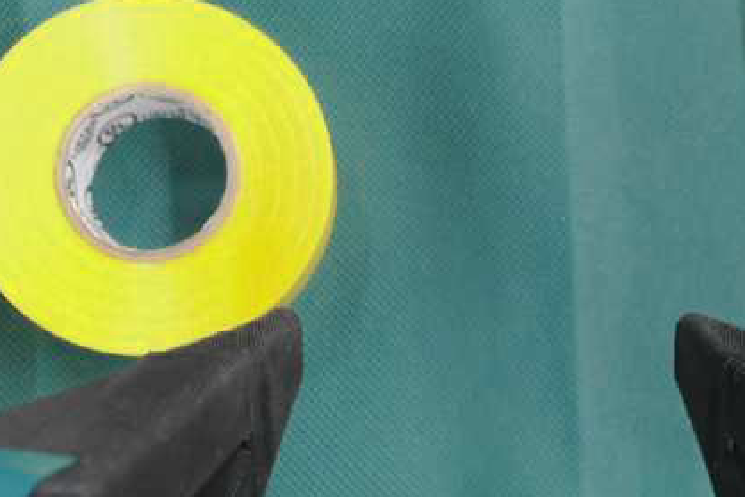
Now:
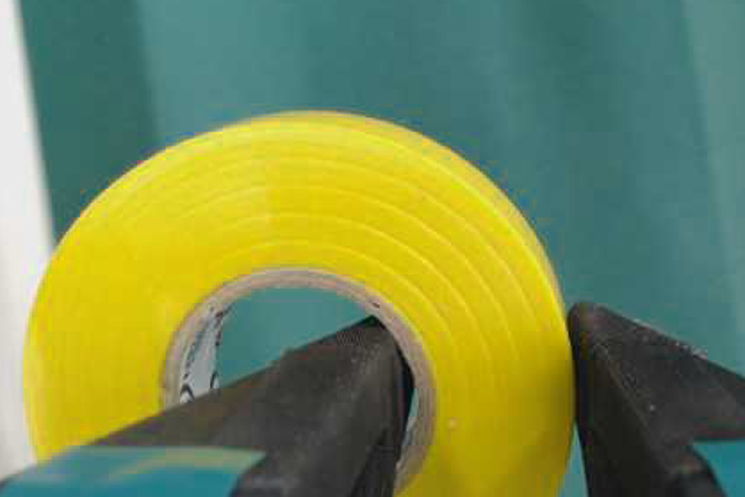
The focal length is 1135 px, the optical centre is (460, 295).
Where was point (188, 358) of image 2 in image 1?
moved
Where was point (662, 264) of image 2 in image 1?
[503, 73]
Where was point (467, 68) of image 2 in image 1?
out of view
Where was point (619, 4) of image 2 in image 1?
out of view
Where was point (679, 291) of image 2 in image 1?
[518, 101]
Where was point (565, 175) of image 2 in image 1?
out of view
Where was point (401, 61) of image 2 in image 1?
out of view
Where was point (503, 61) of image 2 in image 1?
out of view
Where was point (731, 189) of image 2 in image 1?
[577, 10]
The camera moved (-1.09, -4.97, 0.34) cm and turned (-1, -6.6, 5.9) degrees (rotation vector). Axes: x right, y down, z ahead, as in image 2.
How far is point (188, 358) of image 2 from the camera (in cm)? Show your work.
Same point in image 1: it moved, so can't triangulate
Depth by eye ≈ 13.3 cm
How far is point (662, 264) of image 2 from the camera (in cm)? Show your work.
Same point in image 1: (503, 73)
Lens distortion: small
Corrected for the turn = (503, 73) rotated by (1, 6.6, -5.9) degrees = (611, 40)
Parallax in y = 40 - 264 = -224 px
Pixels from centre = 40 - 295 = -255 px
Depth = (focal length × move down - pixels from centre × move ahead) / parallax = (1135 × (-4.97) - (-255) × 0.34) / (-224) = (-5640.95 - (-86.7)) / (-224) = -5554.25 / (-224) = 24.8 cm
